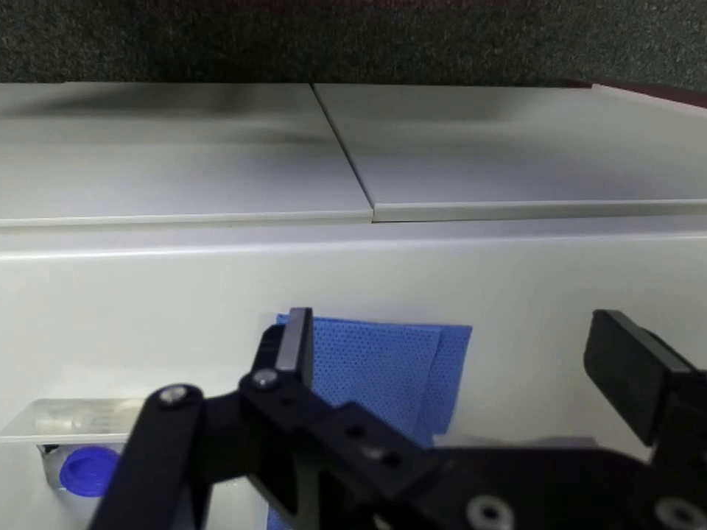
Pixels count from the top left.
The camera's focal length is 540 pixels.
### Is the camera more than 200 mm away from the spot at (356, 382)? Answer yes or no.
yes

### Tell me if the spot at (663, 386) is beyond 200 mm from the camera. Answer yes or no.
no

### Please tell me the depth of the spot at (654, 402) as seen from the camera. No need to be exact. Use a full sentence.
The distance from the camera to the spot at (654, 402) is 129 mm.

